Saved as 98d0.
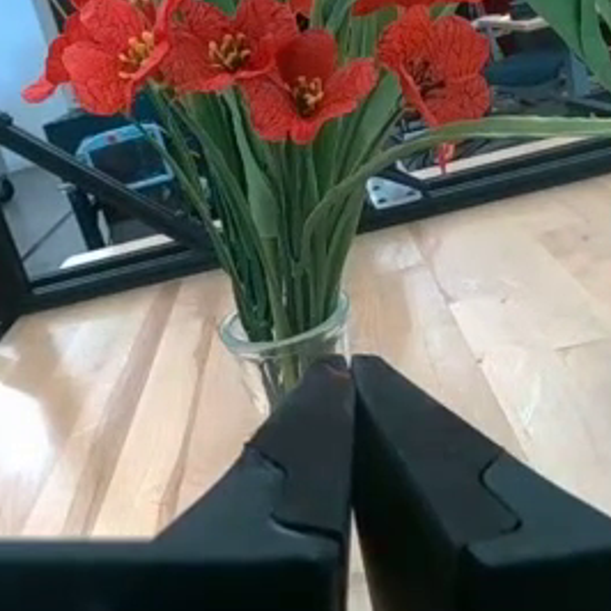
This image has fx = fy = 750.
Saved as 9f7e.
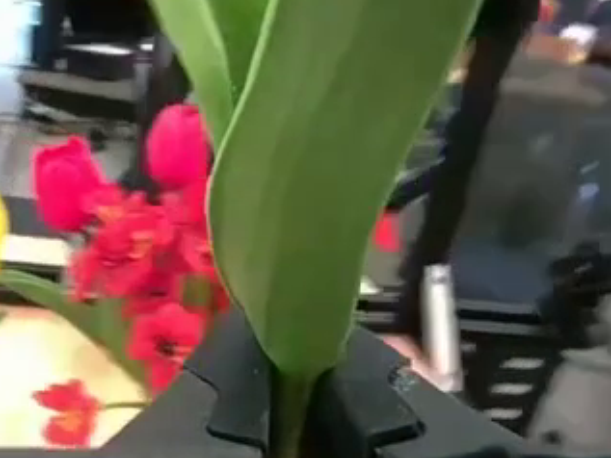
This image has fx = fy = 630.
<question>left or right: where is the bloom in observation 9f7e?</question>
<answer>left</answer>
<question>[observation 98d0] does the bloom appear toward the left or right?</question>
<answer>right</answer>
